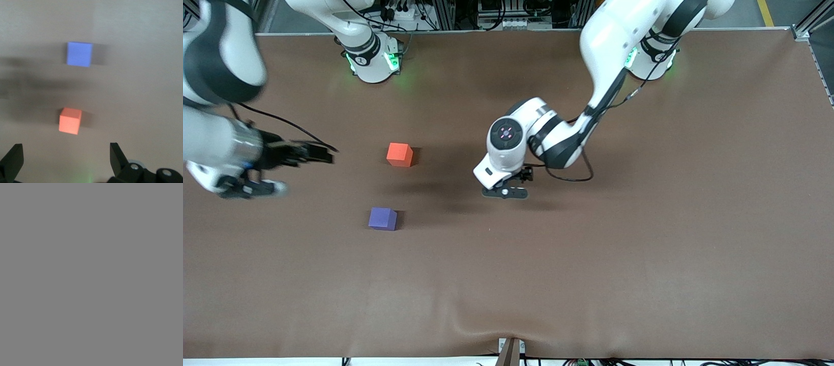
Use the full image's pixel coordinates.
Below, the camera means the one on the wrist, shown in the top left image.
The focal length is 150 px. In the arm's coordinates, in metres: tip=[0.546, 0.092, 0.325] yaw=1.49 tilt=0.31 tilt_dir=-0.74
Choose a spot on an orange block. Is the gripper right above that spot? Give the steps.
Orange block: at (70, 120)
Where the gripper would land: (92, 74)
Offset right in the picture ≈ -0.060 m
Offset up in the picture ≈ -0.139 m
Picture right, in the arm's axes = (cos(yaw), sin(yaw)) = (cos(1.49), sin(1.49)) = (0.081, 0.997)
Picture up, in the arm's axes = (-sin(yaw), cos(yaw)) = (-0.997, 0.081)
Move = offset right · picture right + offset up · picture up = -0.060 · (0.081, 0.997) + (-0.139) · (-0.997, 0.081) = (0.134, -0.071) m
New position = tip + move = (0.546, 0.092) + (0.134, -0.071) = (0.680, 0.021) m
Length of the move = √(0.134² + (-0.071)²) = 0.152 m
Lined up (within 0.02 m)? 0.152 ≥ 0.02, so no
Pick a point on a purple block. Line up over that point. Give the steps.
Purple block: at (79, 54)
Where the gripper would land: (92, 74)
Offset right in the picture ≈ -0.030 m
Offset up in the picture ≈ 0.070 m
Picture right, in the arm's axes = (cos(yaw), sin(yaw)) = (cos(1.49), sin(1.49)) = (0.081, 0.997)
Picture up, in the arm's axes = (-sin(yaw), cos(yaw)) = (-0.997, 0.081)
Move = offset right · picture right + offset up · picture up = -0.030 · (0.081, 0.997) + 0.070 · (-0.997, 0.081) = (-0.072, -0.024) m
New position = tip + move = (0.546, 0.092) + (-0.072, -0.024) = (0.474, 0.068) m
Length of the move = √((-0.072)² + (-0.024)²) = 0.076 m
Lined up to begin with (within 0.02 m)? 0.076 ≥ 0.02, so no
